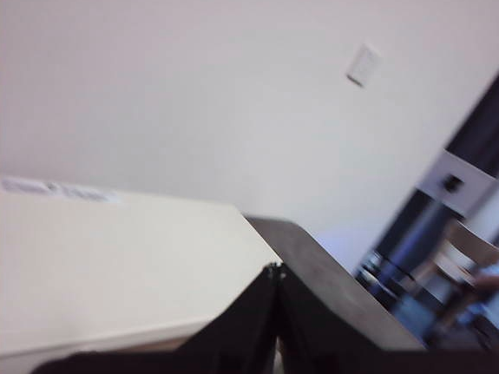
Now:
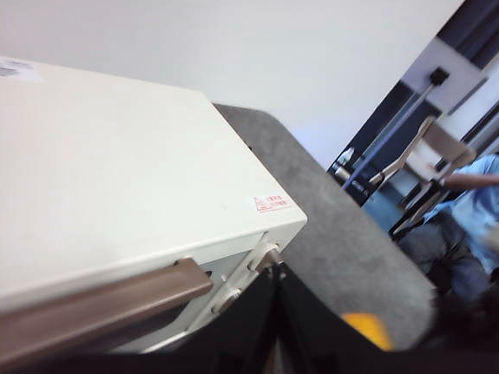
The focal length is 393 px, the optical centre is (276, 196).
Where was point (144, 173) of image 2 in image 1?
[192, 265]
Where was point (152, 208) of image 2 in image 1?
[197, 290]
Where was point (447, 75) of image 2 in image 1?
[460, 181]
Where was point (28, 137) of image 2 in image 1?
[116, 241]
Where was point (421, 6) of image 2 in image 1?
[421, 126]
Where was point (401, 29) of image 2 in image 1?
[406, 146]
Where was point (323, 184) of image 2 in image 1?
[344, 283]
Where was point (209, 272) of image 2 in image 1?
hidden
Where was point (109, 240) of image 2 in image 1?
[169, 310]
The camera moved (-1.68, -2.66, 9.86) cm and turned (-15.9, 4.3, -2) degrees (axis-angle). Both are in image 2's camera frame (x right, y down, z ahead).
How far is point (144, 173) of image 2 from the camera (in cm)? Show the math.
In image 1: (192, 265)
Lens distortion: small
With the camera's turn undone = (192, 265) rotated by (15.9, -4.3, 2) degrees = (161, 152)
Disparity in y = 152 − 173 = -21 px
Pixels from centre = 152 − 196 = -44 px
Depth = (focal length × move down − pixels from centre × move ahead) / disparity = (393 × (-2.66) − (-44) × 9.86) / (-21) = (-1045.38 − (-433.84)) / (-21) = -611.54 / (-21) = 29.1 cm
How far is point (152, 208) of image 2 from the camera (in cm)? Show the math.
In image 1: (197, 290)
Lens distortion: small
With the camera's turn undone = (197, 290) rotated by (15.9, -4.3, 2) degrees = (167, 177)
Disparity in y = 177 − 208 = -31 px
Pixels from centre = 177 − 196 = -19 px
Depth = (focal length × move down − pixels from centre × move ahead) / disparity = (393 × (-2.66) − (-19) × 9.86) / (-31) = (-1045.38 − (-187.34)) / (-31) = -858.04 / (-31) = 27.7 cm
